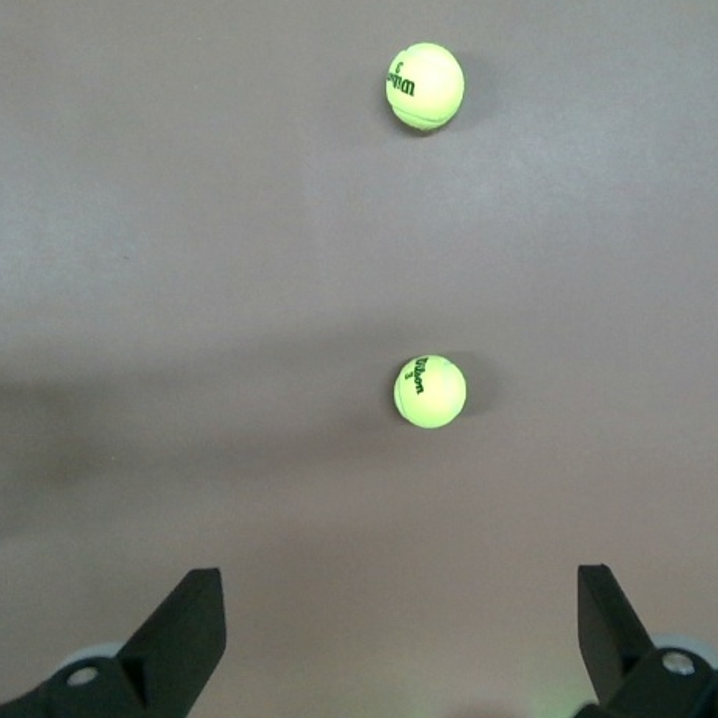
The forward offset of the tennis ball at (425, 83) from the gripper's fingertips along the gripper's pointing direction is 37 centimetres.
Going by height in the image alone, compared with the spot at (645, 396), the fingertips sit lower.
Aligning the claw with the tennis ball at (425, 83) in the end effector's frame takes 0 centimetres to the right and 25 centimetres up.
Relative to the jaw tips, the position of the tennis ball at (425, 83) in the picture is higher.
